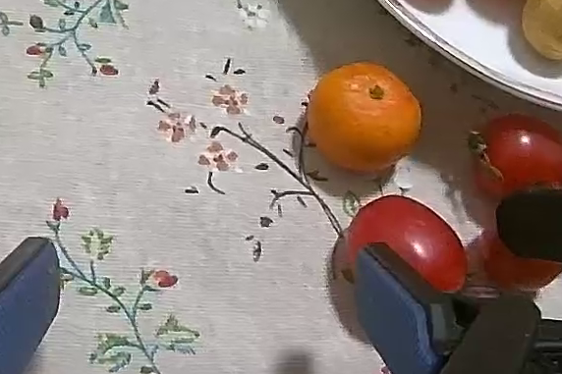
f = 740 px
Quick check: the small orange at (363,114) wider than 5 cm? (Y/N)
N
Can you tell how far the small orange at (363,114) is from the camera? A rough figure will do.
20 cm
What depth does the camera see the small yellow fruit at (559,17) at? A rough figure will do.
22 cm
